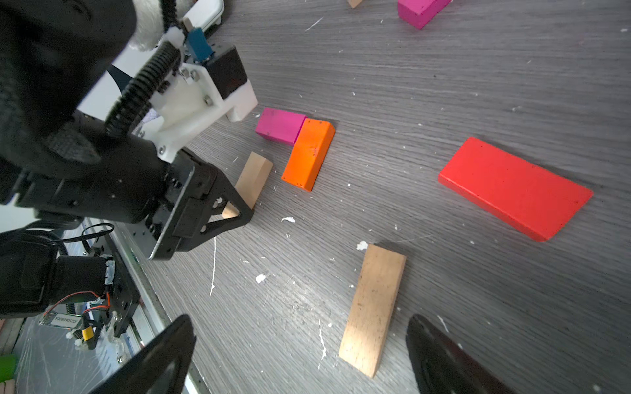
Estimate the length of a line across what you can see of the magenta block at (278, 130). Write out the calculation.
True size ≈ 3.1 cm
Edges: (275, 141), (284, 111)
Size in the image = sqrt((284 - 275)^2 + (141 - 111)^2) = 31 px
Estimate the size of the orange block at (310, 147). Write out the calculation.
True size ≈ 6.0 cm
Edges: (295, 185), (321, 120)
Size in the image = sqrt((321 - 295)^2 + (185 - 120)^2) = 70 px
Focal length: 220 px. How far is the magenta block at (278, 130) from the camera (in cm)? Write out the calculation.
Depth = focal length * true size / size in the image = 220 * 3.1 / 31 = 22.0 cm
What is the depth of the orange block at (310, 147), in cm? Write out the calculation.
Depth = focal length * true size / size in the image = 220 * 6.0 / 70 = 18.9 cm
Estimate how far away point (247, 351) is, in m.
0.20
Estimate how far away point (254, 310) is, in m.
0.21
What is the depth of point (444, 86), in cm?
16.7
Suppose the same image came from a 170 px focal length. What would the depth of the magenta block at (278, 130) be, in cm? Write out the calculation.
Depth = focal length * true size / size in the image = 170 * 3.1 / 31 = 17.0 cm
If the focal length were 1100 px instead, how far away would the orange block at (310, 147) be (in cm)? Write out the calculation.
Depth = focal length * true size / size in the image = 1100 * 6.0 / 70 = 94.3 cm
